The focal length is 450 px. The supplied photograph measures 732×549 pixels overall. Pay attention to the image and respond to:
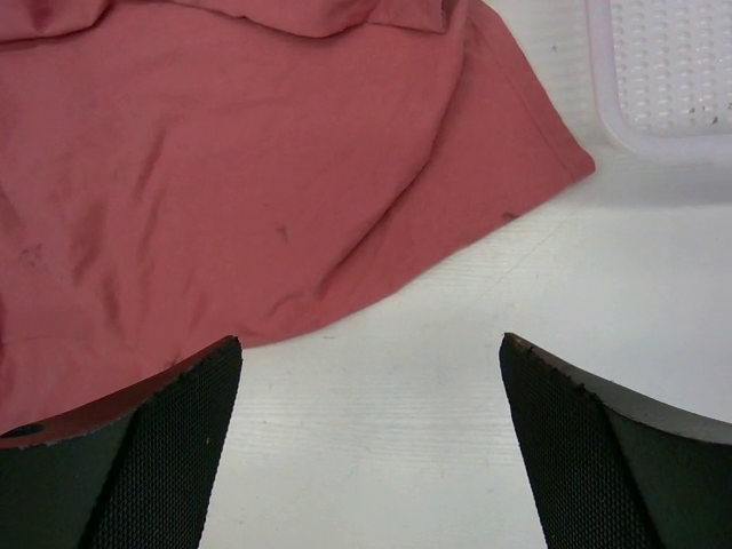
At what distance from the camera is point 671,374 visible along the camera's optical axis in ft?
1.126

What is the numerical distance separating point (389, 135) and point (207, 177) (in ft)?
0.539

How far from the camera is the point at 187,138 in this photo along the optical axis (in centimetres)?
39.9

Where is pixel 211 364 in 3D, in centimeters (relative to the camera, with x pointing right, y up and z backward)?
(-4.5, -2.3, -12.4)

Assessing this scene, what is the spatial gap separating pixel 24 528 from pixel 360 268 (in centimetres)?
32.0

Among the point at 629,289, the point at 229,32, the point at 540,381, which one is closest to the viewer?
the point at 540,381

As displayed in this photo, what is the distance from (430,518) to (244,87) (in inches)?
15.76

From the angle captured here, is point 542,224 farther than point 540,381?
Yes

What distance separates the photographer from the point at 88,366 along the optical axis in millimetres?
410

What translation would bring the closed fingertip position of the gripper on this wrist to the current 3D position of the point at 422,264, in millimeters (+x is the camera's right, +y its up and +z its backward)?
(40, 32, -218)

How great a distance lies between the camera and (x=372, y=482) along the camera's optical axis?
0.376 metres

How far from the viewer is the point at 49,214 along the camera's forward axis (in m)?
0.417

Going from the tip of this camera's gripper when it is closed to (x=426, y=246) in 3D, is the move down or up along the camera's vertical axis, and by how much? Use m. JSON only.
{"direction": "up", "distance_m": 0.047}

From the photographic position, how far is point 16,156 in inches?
16.62

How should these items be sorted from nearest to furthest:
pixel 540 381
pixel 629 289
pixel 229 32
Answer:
pixel 540 381 → pixel 629 289 → pixel 229 32

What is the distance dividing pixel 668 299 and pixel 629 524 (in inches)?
12.79

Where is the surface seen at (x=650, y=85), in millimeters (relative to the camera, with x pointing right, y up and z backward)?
(213, 152, -344)

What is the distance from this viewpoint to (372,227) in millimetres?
368

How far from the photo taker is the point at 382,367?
1.231ft

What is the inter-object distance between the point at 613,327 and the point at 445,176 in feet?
0.584

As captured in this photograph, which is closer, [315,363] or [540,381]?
[540,381]

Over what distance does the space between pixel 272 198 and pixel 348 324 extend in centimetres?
12.6

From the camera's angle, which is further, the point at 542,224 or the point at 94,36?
the point at 94,36

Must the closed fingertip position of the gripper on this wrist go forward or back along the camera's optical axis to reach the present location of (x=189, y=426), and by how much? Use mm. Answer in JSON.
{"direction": "back", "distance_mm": 41}

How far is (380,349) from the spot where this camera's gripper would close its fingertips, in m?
0.229

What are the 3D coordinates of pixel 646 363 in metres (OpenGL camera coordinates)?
(0.211, -0.063, -0.346)

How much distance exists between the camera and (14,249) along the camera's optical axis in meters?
0.422
